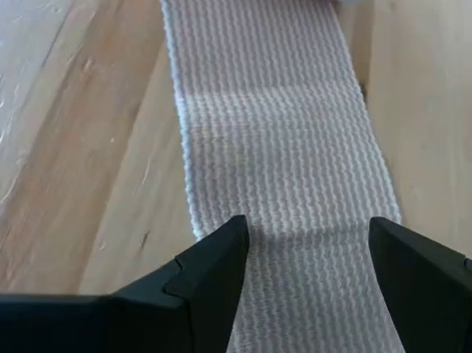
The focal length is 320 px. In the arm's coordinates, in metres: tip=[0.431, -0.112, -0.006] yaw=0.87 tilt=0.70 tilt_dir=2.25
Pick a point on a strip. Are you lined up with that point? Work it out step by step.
Strip: at (284, 165)
Spot straight below the gripper: (304, 232)
Offset right in the picture: about -0.008 m
Offset up in the picture: about 0.022 m
Picture right, in the arm's axes = (cos(yaw), sin(yaw)) = (cos(0.87), sin(0.87)) = (0.645, 0.764)
Picture up, in the arm's axes = (-sin(yaw), cos(yaw)) = (-0.764, 0.645)
Move = offset right * picture right + offset up * picture up = -0.008 * (0.645, 0.764) + 0.022 * (-0.764, 0.645) = (-0.022, 0.008) m
Goal = tip + move = (0.431, -0.112) + (-0.022, 0.008) = (0.409, -0.104) m
Length of the move = sqrt((-0.022)^2 + 0.008^2) = 0.023 m
Lined up (within 0.02 m)? 0.023 >= 0.02, so no
